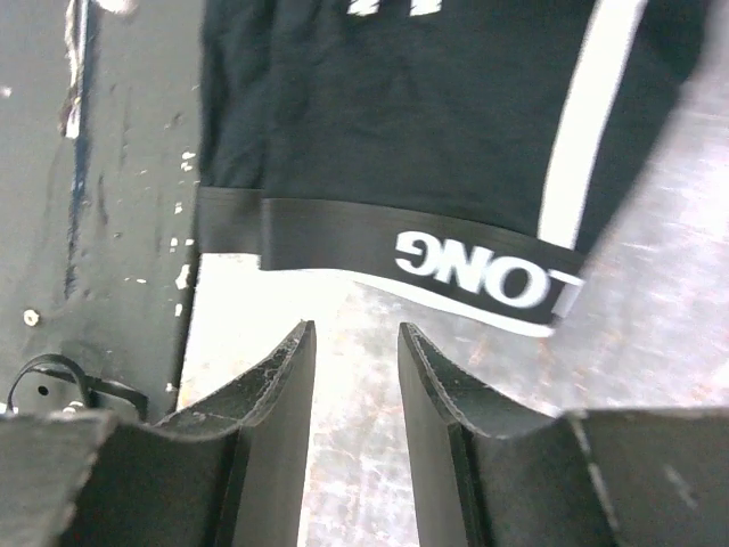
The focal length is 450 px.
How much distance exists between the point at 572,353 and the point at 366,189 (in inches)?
4.83

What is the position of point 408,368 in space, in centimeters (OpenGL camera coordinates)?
(1.2, -2.5, -11.9)

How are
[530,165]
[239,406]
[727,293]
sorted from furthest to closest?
[727,293] → [530,165] → [239,406]

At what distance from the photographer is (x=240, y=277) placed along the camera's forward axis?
21.8 centimetres

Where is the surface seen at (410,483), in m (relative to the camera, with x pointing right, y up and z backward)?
(0.026, -0.112, -0.237)

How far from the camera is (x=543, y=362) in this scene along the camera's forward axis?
8.28 inches

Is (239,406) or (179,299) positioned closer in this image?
(239,406)

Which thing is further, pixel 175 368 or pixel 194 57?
pixel 175 368

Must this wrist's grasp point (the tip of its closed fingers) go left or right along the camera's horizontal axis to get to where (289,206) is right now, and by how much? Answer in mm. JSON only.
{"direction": "left", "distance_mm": 28}

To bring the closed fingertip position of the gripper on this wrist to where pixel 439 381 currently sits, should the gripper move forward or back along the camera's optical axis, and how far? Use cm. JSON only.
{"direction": "back", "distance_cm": 5.3}

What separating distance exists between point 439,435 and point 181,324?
0.613 ft

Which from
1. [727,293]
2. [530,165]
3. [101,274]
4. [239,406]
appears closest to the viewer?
[239,406]

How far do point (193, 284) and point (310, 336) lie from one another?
0.109 meters

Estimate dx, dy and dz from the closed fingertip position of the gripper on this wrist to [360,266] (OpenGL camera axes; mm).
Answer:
(1, 24, -40)

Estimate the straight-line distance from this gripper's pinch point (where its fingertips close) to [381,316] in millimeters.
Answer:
66

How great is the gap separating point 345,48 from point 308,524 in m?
0.245

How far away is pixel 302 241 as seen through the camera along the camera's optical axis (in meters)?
0.187

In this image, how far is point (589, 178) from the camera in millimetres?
165

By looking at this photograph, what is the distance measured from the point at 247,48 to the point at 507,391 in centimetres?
19.4

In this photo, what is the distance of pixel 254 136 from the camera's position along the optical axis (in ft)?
0.608

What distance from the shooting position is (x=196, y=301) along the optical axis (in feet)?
0.736

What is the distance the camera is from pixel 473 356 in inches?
8.42

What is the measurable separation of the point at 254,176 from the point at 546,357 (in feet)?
0.513

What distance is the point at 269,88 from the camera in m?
0.178

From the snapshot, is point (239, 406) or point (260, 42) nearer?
point (239, 406)

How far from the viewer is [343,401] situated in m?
0.229

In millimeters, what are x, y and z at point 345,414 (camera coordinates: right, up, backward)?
(-9, -72, -231)
